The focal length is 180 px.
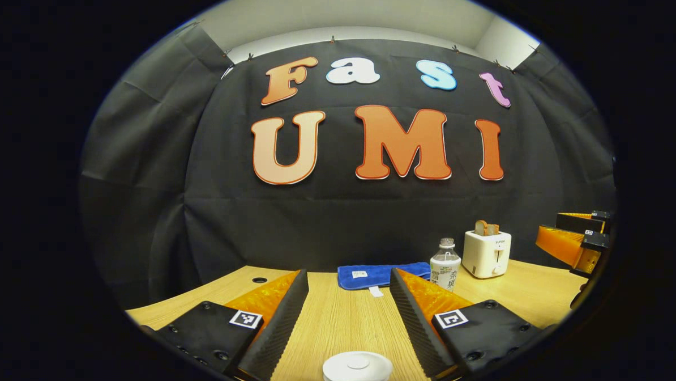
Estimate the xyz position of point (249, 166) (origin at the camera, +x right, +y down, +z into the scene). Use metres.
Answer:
(-0.384, -0.121, 0.719)

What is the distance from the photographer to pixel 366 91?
2.180 ft

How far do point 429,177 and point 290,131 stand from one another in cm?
58.9

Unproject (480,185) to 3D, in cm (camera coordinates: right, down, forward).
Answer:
(55.9, -2.9, 54.9)

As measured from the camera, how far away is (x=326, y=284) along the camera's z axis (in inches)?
21.97

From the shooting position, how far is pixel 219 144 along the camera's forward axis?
2.233 ft

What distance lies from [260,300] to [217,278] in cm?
87.7

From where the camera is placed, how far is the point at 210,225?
65.6 cm

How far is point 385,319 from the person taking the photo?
12.40 inches

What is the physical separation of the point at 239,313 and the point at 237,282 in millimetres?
631

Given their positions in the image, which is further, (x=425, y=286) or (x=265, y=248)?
(x=265, y=248)

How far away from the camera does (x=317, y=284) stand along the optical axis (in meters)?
0.561

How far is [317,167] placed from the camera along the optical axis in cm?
68.0

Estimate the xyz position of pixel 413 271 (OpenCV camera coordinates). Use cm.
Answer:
(24.8, 30.8, 51.2)

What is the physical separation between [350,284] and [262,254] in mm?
417

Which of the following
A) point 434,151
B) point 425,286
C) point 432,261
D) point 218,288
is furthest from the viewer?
point 434,151

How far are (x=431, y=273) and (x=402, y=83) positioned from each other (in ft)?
2.672

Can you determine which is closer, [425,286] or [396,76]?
[425,286]

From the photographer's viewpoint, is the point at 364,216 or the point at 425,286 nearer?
the point at 425,286

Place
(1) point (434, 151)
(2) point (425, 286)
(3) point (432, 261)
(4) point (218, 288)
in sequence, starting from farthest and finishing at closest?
(1) point (434, 151) > (4) point (218, 288) > (3) point (432, 261) > (2) point (425, 286)

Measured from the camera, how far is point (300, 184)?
68.8 centimetres

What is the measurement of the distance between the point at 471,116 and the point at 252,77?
1110mm

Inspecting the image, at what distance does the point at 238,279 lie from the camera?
0.539m
